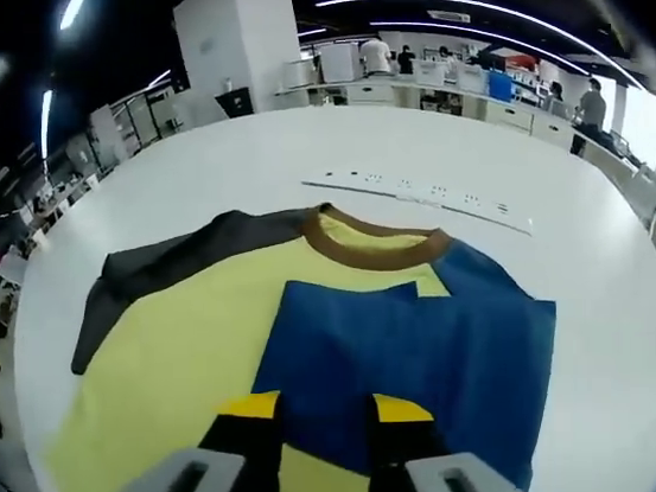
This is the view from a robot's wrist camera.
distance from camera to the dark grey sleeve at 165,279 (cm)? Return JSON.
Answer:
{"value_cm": 21.7}
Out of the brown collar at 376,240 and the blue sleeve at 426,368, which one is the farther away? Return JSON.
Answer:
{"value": "brown collar"}
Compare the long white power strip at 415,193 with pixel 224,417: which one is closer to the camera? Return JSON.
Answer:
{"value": "pixel 224,417"}
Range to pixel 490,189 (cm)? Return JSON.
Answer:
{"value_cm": 28.7}
